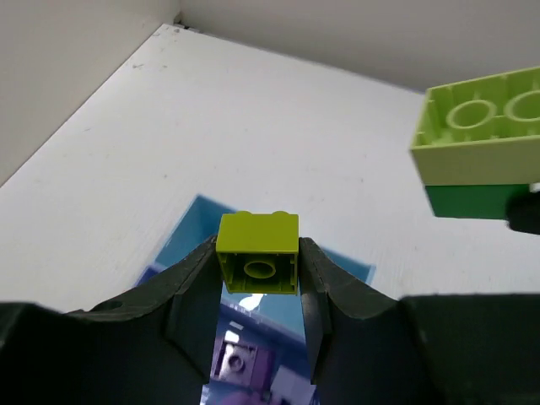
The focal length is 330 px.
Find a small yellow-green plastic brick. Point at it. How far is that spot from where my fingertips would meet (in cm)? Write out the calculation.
Where the fingertips would meet: at (259, 243), depth ≈ 14.9 cm
Small yellow-green plastic brick: at (258, 251), depth ≈ 12.4 cm
Forward = object depth − fingertip depth = 12.4 − 14.9 = -2.5 cm
Right of the fingertips ≈ 0.1 cm
Down from the fingertips ≈ 0.0 cm
Total distance = √(forward² + right² + down²) = √((-2.5)² + 0.1² + 0.0²) = 2.5 cm
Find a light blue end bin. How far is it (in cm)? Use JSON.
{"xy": [187, 228], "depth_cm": 29.5}
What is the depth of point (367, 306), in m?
0.071
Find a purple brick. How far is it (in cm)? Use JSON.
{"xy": [234, 359], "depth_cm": 27.2}
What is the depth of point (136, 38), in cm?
49.6
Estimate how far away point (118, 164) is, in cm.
39.6
